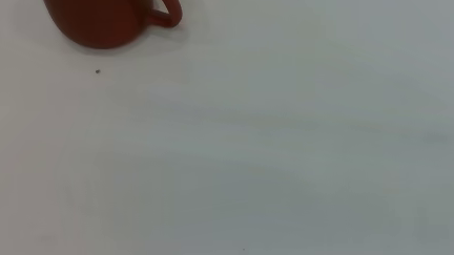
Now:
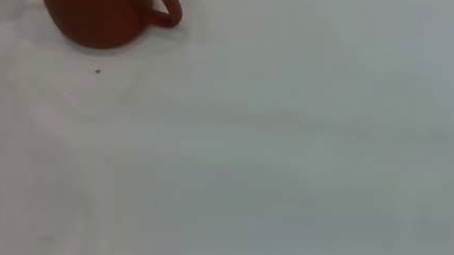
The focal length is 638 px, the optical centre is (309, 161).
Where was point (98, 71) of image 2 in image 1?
[97, 72]
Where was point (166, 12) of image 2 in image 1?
[166, 12]
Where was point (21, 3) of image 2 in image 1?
[21, 3]
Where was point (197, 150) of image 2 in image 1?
[196, 150]
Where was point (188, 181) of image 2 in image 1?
[188, 181]
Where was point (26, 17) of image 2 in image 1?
[26, 16]
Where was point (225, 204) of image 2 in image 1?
[225, 204]
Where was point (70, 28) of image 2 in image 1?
[70, 28]
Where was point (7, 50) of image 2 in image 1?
[7, 50]
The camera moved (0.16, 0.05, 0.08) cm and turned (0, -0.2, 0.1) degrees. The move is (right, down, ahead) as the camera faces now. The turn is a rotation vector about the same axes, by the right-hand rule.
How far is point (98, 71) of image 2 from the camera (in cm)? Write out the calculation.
Same point in image 1: (97, 72)
Lens distortion: small
Corrected for the turn = (97, 72) rotated by (0, 0.2, -0.1) degrees = (99, 72)
Shift in x = 99 - 98 = 1 px, too small to triangulate
Depth ≈ 59.4 cm
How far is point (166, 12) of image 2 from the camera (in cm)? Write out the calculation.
Same point in image 1: (166, 12)
Lens distortion: small
Corrected for the turn = (166, 12) rotated by (0, 0.2, -0.1) degrees = (168, 12)
Shift in x = 168 - 166 = 2 px, too small to triangulate
Depth ≈ 61.4 cm
